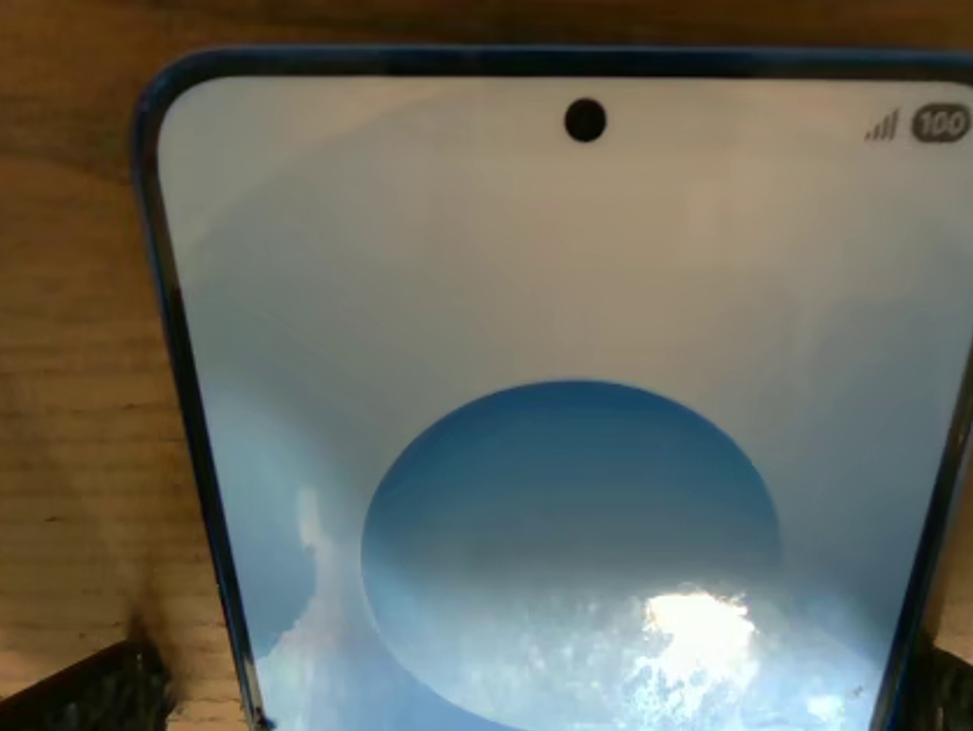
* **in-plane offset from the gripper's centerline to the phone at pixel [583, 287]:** Right: 0.2 inches / up: 2.1 inches.
